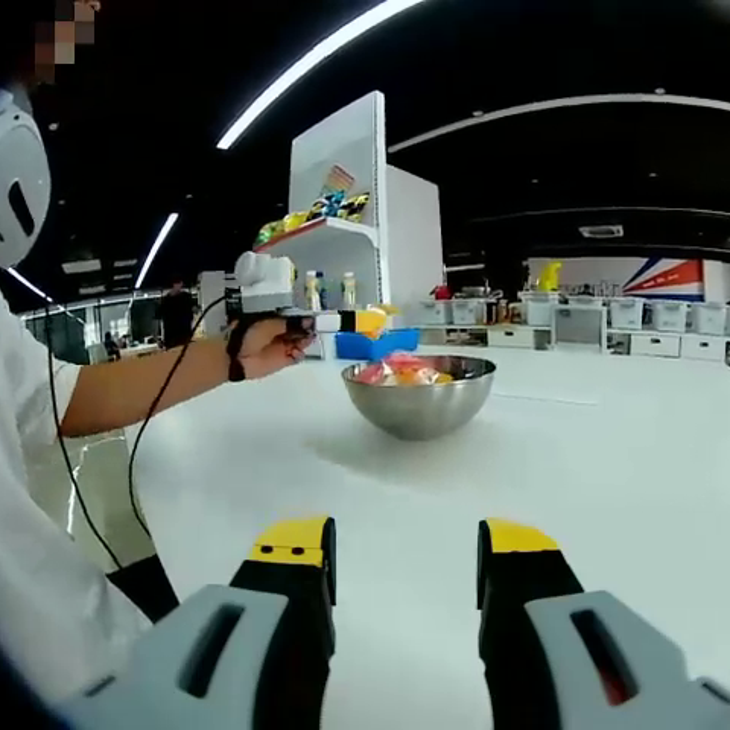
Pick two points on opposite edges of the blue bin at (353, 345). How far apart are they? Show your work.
Actual size ≈ 30.9 cm
Opposite edges: (337, 348), (417, 342)
Size in the image = √((417 − 337)² + (348 − 342)²) = 80 px
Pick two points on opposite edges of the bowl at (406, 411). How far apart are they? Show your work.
Actual size ≈ 15.3 cm
Opposite edges: (357, 406), (488, 390)
Size in the image = √((488 − 357)² + (406 − 390)²) = 132 px
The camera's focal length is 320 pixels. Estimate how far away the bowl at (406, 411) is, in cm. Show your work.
Distance from the camera = focal length × actual size ÷ size in the image = 320 × 15.3 ÷ 132 = 37.1 cm
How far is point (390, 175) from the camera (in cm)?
299.1
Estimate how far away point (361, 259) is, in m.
1.35
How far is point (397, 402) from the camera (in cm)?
33.5
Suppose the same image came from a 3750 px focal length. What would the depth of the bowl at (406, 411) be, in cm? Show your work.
Distance from the camera = focal length × actual size ÷ size in the image = 3750 × 15.3 ÷ 132 = 434.7 cm
